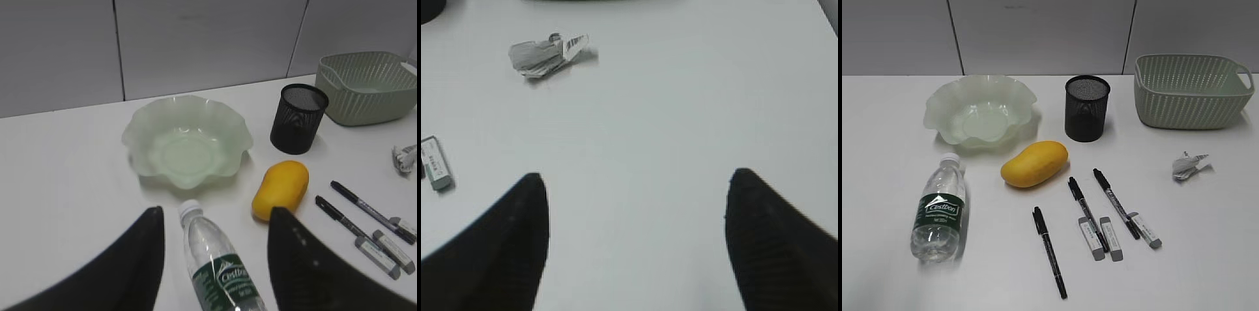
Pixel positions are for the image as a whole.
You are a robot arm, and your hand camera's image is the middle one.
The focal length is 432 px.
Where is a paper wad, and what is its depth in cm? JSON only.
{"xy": [543, 54], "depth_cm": 42.2}
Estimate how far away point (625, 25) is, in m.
0.476
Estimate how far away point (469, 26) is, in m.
0.472
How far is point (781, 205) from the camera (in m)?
0.097
